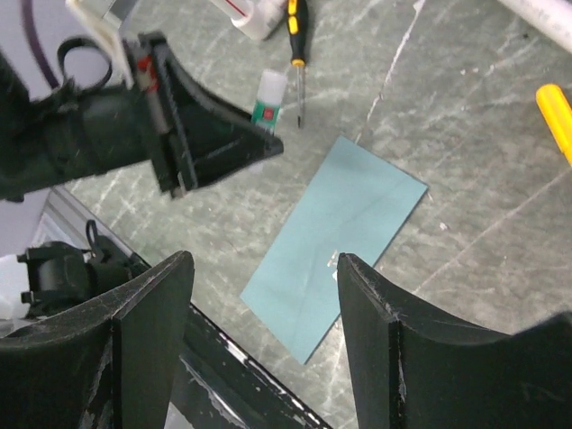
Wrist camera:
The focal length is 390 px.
[INFO] jaw tips to the yellow-handled screwdriver seen at x=561, y=120 forward along the gripper's axis: 6.6 inches
[INFO] the yellow-handled screwdriver seen at x=561, y=120 L/R of the jaws: right
[INFO] gap fingertips the glue stick seen at x=272, y=86: 7.2 inches
